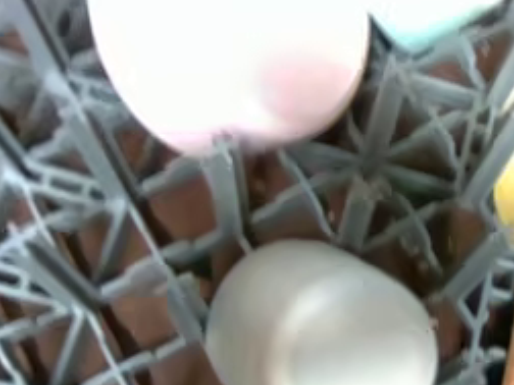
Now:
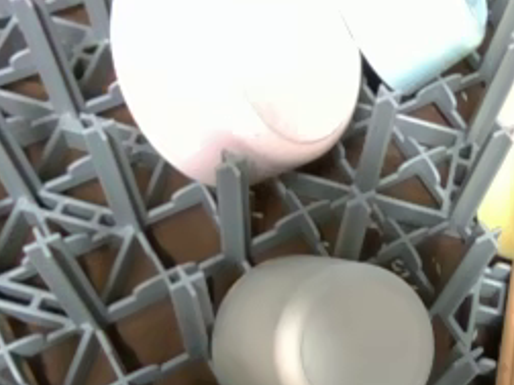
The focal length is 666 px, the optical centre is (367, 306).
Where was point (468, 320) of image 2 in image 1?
[478, 304]
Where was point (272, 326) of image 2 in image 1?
[265, 336]
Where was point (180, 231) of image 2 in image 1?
[175, 203]
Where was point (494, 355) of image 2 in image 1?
[505, 344]
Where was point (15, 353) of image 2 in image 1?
[4, 340]
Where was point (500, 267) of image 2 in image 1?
out of view
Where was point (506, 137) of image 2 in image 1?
out of view
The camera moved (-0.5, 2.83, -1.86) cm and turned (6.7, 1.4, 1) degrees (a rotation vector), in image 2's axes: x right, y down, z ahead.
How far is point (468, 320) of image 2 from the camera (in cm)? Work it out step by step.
In image 1: (478, 304)
Lens distortion: small
Corrected for the turn = (478, 304) rotated by (-6.7, -1.4, -1) degrees = (463, 380)
Disparity in y = 380 − 320 = 60 px
Pixels from centre = 380 − 306 = 74 px
Depth = (focal length × move down − pixels from centre × move ahead) / disparity = (666 × 2.83 − 74 × (-1.86)) / 60 = (1884.78 − (-137.64)) / 60 = 2022.42 / 60 = 33.7 cm
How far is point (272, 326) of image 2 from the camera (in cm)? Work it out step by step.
In image 1: (265, 336)
Lens distortion: small
Corrected for the turn = (265, 336) rotated by (-6.7, -1.4, -1) degrees = (248, 417)
Disparity in y = 417 − 326 = 91 px
Pixels from centre = 417 − 306 = 111 px
Depth = (focal length × move down − pixels from centre × move ahead) / disparity = (666 × 2.83 − 111 × (-1.86)) / 91 = (1884.78 − (-206.46)) / 91 = 2091.24 / 91 = 23.0 cm
